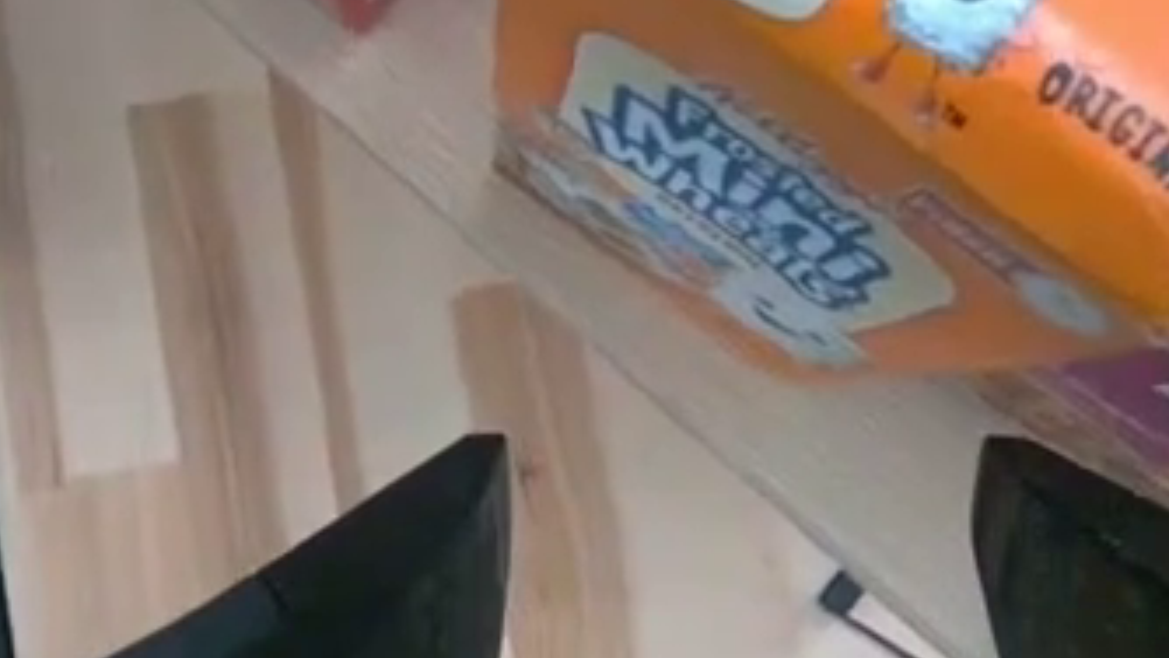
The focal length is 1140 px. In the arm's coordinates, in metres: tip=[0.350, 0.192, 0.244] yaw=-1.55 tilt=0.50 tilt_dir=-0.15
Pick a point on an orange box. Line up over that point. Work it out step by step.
Orange box: pixel (911, 47)
Going straight down, the gripper lands at: (603, 456)
Gap right in the picture: about 0.009 m
Gap up in the picture: about 0.036 m
Picture right, in the arm's axes = (cos(yaw), sin(yaw)) = (cos(-1.55), sin(-1.55)) = (0.021, -1.000)
Picture up, in the arm's axes = (-sin(yaw), cos(yaw)) = (1.000, 0.021)
Move = gap right * picture right + gap up * picture up = 0.009 * (0.021, -1.000) + 0.036 * (1.000, 0.021) = (0.036, -0.008) m
Target = tip + move = (0.350, 0.192) + (0.036, -0.008) = (0.386, 0.184) m
Distance to move = sqrt(0.036^2 + (-0.008)^2) = 0.037 m
Already lined up (within 0.02 m)? 0.037 >= 0.02, so no
